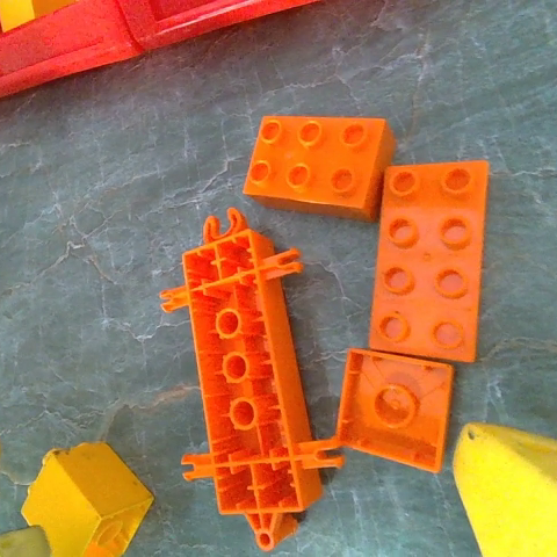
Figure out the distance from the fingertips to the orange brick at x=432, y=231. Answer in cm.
Looks like 9.8 cm.
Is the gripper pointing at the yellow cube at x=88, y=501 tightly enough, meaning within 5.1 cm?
no
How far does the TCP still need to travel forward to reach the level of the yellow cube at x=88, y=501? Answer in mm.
Close to 50 mm.
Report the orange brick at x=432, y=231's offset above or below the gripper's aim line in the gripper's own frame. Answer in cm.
Shift 2.1 cm up.
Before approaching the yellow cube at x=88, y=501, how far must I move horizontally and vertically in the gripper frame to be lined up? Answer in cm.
The gripper should go 5.4 cm left and 8.4 cm down.
